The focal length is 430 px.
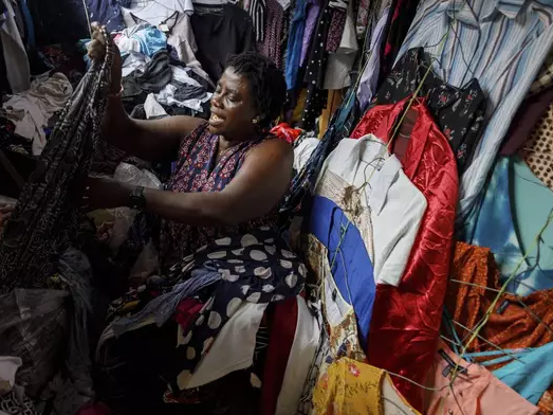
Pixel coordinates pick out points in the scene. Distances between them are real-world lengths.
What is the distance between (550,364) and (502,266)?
32 centimetres

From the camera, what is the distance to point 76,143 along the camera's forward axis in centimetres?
112

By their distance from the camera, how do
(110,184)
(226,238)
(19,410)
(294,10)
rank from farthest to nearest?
(294,10) → (226,238) → (110,184) → (19,410)

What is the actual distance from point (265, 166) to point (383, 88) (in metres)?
0.86

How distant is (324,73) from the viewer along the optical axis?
8.96ft

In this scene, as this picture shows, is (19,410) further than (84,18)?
No

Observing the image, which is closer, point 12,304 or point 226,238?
point 12,304

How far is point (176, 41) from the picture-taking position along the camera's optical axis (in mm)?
3574

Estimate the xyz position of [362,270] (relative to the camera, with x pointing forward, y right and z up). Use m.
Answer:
(1.39, 0.27, -0.20)

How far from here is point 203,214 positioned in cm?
136

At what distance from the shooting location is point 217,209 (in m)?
1.37

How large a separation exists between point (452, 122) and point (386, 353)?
83 centimetres

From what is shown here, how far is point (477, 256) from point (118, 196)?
111cm

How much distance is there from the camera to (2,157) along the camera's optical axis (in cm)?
196

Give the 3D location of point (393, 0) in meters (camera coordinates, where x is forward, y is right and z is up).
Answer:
(2.06, 0.56, 0.98)

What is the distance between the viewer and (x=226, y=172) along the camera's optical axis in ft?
4.93

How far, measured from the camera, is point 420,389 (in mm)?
1323

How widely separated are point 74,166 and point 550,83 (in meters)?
1.38

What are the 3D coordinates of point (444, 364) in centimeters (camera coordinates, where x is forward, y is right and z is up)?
(131, 50, -47)

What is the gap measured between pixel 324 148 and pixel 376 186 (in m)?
0.55

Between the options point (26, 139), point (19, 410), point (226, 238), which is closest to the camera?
point (19, 410)

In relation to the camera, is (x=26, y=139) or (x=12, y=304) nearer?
(x=12, y=304)

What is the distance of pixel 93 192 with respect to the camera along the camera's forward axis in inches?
48.5
